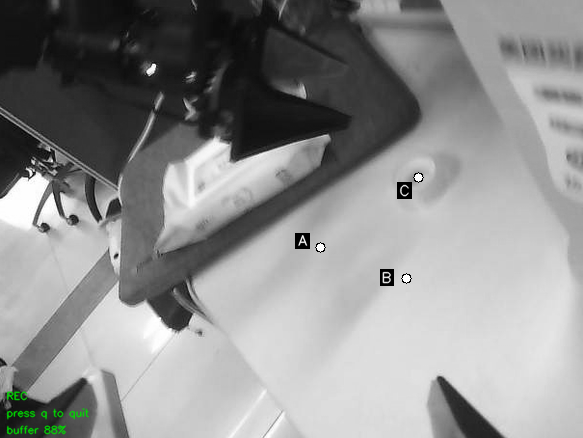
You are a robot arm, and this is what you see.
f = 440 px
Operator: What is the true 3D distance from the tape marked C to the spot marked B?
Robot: 4.0 inches
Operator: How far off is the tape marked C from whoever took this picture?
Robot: 16.0 inches
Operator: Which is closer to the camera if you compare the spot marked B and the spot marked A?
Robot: The spot marked B
